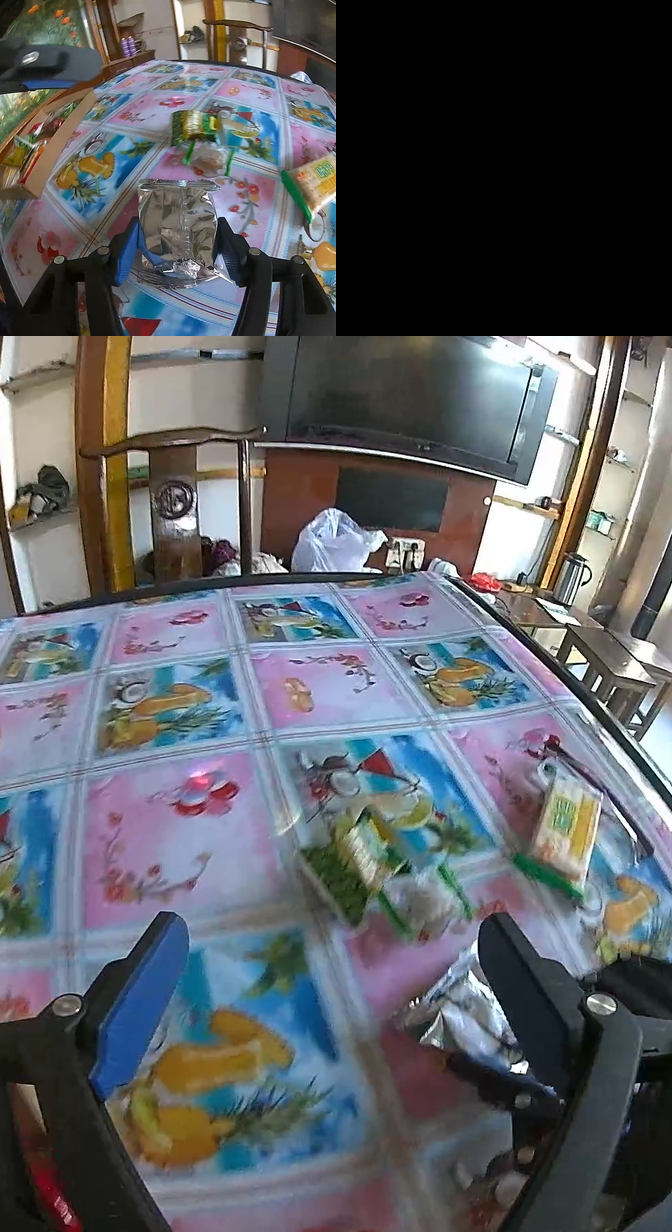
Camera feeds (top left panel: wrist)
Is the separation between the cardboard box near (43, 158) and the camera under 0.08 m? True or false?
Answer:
False
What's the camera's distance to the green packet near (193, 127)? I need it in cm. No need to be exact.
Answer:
17 cm
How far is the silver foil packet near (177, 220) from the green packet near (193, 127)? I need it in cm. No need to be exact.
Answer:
11 cm
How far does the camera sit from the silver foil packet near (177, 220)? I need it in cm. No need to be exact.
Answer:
10 cm
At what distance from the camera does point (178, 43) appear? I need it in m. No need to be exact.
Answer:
1.11 m
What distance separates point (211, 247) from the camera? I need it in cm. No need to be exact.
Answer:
9 cm
